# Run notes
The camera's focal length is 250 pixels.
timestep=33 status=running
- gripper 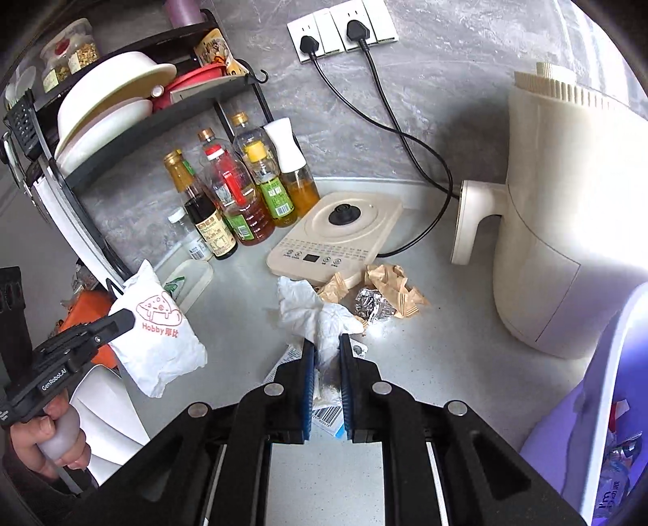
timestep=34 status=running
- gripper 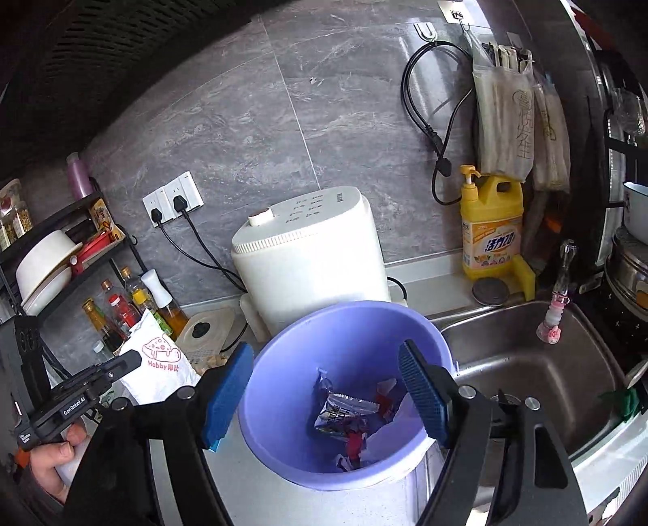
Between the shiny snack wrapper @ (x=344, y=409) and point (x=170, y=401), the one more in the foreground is point (x=170, y=401).
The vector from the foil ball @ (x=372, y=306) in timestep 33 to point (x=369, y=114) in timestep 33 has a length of thirty-one centimetres.
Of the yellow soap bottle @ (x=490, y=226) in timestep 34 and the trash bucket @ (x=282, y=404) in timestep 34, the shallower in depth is the trash bucket.
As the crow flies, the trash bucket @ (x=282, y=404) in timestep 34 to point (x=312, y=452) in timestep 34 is seven centimetres.
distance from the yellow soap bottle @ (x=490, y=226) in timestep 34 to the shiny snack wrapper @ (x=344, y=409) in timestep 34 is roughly forty centimetres
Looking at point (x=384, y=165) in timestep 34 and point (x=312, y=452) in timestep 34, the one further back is point (x=384, y=165) in timestep 34.
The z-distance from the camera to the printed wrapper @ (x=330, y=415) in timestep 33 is twenty-one centimetres.
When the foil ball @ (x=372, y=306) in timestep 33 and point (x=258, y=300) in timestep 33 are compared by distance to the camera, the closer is the foil ball @ (x=372, y=306) in timestep 33.
